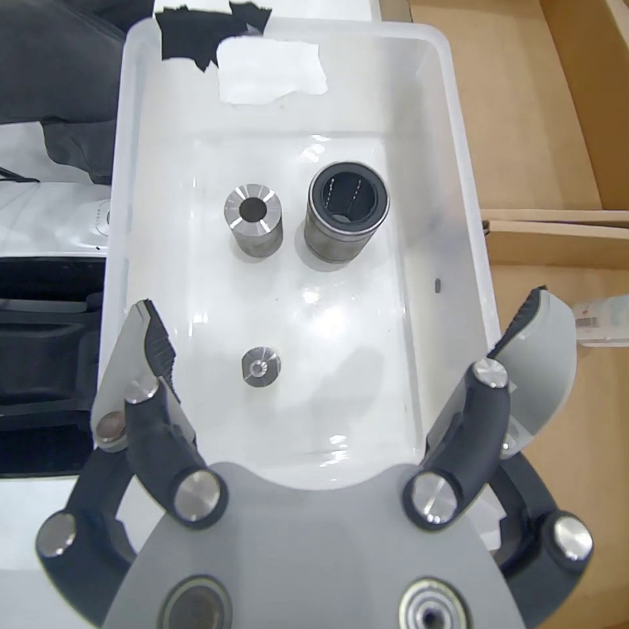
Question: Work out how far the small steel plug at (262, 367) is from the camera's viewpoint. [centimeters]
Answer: Approximately 19.4 cm.

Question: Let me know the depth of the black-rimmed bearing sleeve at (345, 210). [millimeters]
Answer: Approximately 236 mm.

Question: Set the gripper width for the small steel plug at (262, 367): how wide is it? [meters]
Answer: Approximately 0.024 m.

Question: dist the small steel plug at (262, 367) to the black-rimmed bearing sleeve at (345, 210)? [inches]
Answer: Approximately 5.0 in.

